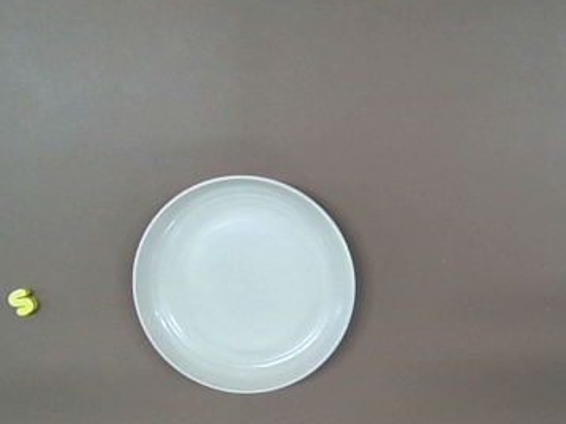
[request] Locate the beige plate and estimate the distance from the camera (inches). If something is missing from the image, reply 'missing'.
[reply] x=245, y=283, 22 in
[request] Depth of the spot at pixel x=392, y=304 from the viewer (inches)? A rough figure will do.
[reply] 22 in
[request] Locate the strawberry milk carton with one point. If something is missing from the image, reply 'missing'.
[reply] missing
